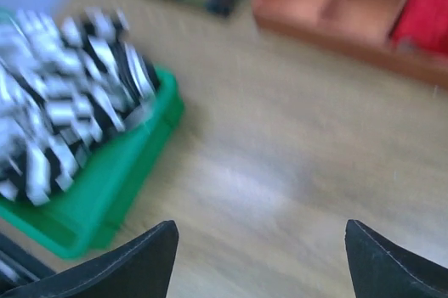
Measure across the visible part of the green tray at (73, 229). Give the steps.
Actual size ≈ 22.7 cm
Edge pixels: (33, 239), (180, 119)
Size in the image = √((180 - 33)² + (239 - 119)²) = 190 px
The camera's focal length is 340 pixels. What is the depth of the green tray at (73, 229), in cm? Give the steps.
Distance = focal length · actual size / size in the image = 340 · 22.7 / 190 = 40.6 cm
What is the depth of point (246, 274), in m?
0.382
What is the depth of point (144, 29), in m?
0.514
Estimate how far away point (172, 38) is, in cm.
49.7
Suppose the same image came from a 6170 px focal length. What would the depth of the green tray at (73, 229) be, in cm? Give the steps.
Distance = focal length · actual size / size in the image = 6170 · 22.7 / 190 = 737.2 cm
